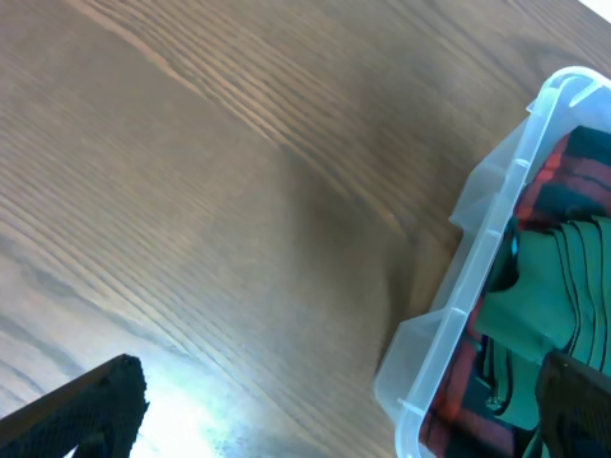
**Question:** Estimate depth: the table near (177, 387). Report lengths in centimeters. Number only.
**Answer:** 32.1

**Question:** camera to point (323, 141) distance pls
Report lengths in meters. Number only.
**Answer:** 0.374

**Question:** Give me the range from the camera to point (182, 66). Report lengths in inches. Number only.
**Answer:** 14.8

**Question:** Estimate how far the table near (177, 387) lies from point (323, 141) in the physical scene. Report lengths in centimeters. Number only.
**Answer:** 23.7

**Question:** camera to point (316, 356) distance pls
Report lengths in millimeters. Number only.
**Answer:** 336

